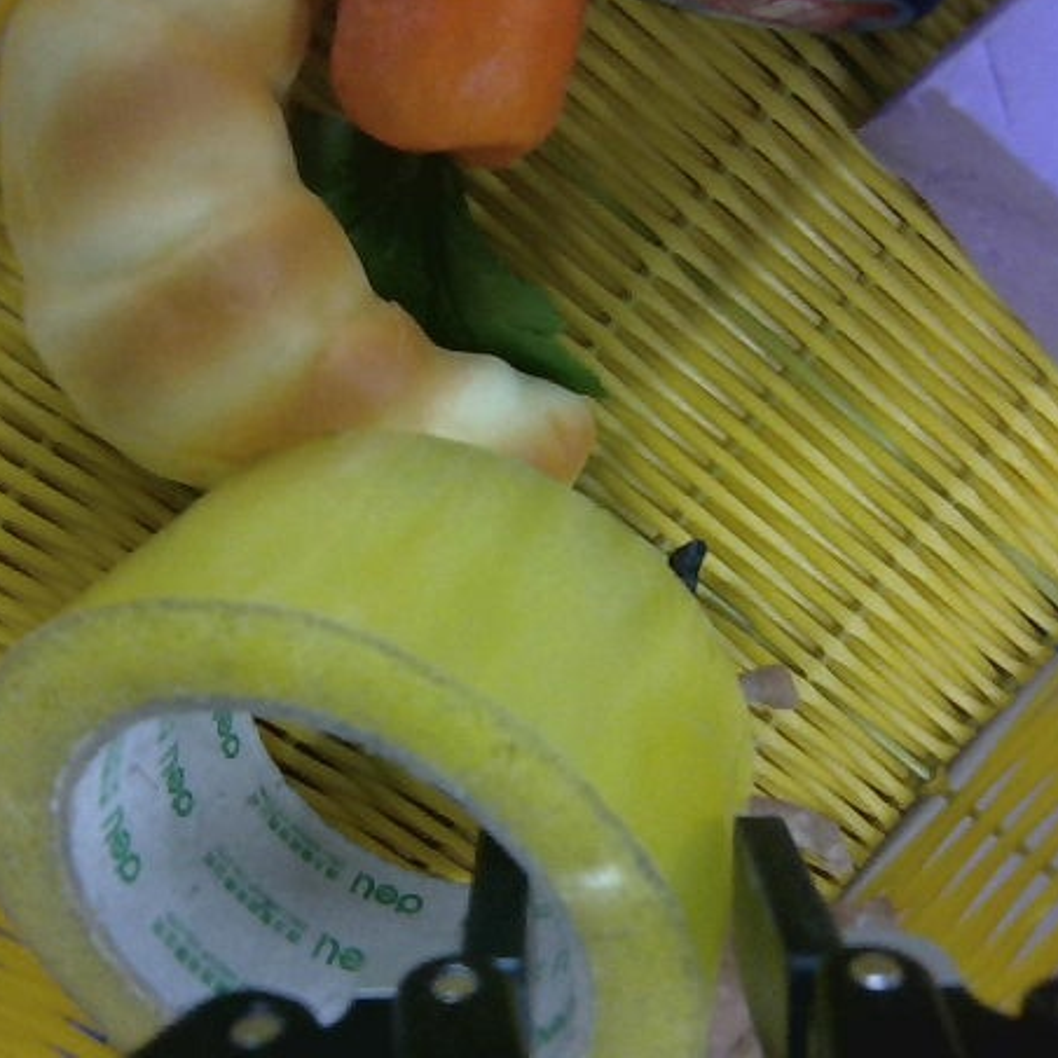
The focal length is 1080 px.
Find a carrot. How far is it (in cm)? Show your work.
Location: (455, 29)
Opposite edges: (331, 50), (576, 50)
Size in pixels = 576 - 331 = 245 px
Real size: about 3.7 cm
Depth = focal length * real size / size in pixels = 1080 * 3.7 / 245 = 16.3 cm
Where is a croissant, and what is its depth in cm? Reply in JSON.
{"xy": [172, 263], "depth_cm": 15.5}
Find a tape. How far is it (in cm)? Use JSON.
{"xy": [387, 616], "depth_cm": 12.6}
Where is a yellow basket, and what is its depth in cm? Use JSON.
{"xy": [855, 450], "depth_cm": 20.6}
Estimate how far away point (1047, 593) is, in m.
0.213
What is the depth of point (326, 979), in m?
0.184
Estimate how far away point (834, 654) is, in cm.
21.4
